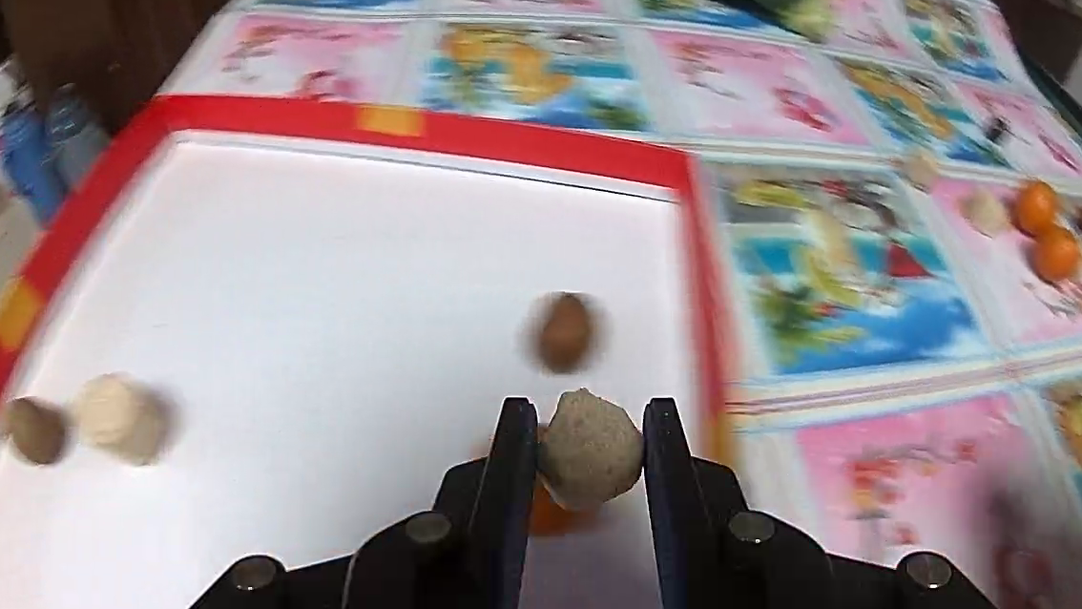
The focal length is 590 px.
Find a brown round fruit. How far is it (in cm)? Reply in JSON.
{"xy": [565, 332], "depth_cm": 17.8}
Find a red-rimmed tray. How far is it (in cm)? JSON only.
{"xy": [415, 129], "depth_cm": 23.6}
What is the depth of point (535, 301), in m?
0.21
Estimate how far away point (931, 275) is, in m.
0.25
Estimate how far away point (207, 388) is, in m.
0.16
